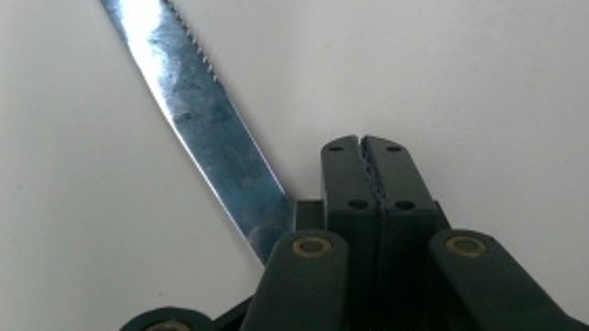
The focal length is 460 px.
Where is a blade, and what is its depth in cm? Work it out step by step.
Location: (189, 93)
Edge pixels: (161, 105), (213, 74)
Span in the image = sqrt((213 - 161)^2 + (105 - 74)^2) = 61 px
True span: about 1.5 cm
Distance from the camera = focal length * true span / span in the image = 460 * 1.5 / 61 = 11.3 cm
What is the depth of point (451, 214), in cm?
11.5
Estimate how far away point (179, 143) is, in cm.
11.1
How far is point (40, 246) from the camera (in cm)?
11.0
